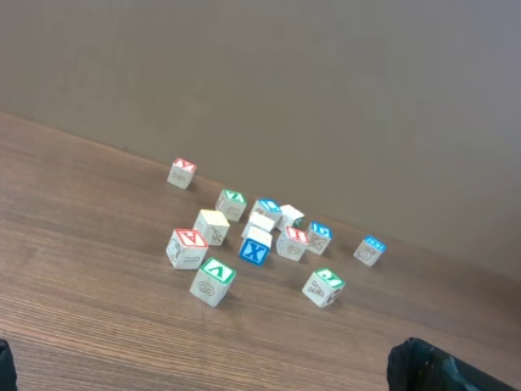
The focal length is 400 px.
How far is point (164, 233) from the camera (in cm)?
45.6
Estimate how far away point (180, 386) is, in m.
0.291
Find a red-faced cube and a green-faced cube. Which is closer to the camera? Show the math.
Red-faced cube: pixel (293, 239), depth ≈ 50.0 cm
Green-faced cube: pixel (323, 286), depth ≈ 44.2 cm
Depths: 44.2 < 50.0
Answer: green-faced cube
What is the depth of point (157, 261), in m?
0.409
